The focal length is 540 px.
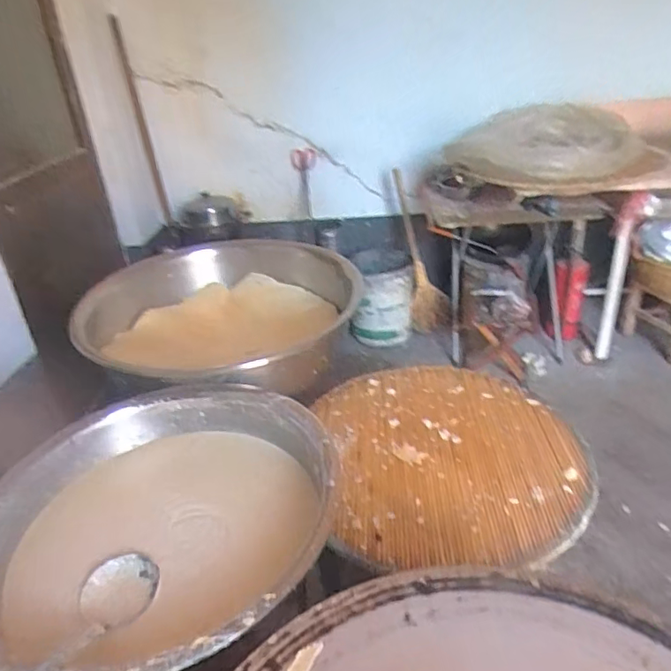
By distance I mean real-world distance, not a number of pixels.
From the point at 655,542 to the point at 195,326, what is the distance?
142.4 centimetres

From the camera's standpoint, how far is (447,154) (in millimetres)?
2123

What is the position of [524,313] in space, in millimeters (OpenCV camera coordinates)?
(701, -80, 1985)

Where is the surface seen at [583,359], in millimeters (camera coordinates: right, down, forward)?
(1058, 104, 2290)

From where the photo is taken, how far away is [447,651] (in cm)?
54.2

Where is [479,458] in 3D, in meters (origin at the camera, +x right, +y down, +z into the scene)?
(0.285, 0.243, 1.058)

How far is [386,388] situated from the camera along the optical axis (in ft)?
4.187

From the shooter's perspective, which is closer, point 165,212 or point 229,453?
point 229,453

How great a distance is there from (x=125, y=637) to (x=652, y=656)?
0.616 meters

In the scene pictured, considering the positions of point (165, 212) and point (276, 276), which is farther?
point (165, 212)

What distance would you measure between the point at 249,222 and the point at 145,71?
29.52 inches

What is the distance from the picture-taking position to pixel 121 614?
751 mm

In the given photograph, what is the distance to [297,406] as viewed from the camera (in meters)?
0.978

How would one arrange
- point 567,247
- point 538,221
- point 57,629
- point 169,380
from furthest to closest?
point 567,247
point 538,221
point 169,380
point 57,629

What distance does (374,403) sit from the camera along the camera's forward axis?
4.014 ft

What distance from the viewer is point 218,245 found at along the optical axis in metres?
1.602

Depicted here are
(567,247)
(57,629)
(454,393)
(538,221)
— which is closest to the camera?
(57,629)

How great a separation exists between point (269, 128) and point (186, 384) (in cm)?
170.0

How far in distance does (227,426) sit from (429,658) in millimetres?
614

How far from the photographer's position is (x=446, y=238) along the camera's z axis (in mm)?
2344

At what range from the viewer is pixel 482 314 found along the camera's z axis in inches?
79.98

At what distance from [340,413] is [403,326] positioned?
122.9cm

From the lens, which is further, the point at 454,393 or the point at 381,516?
the point at 454,393
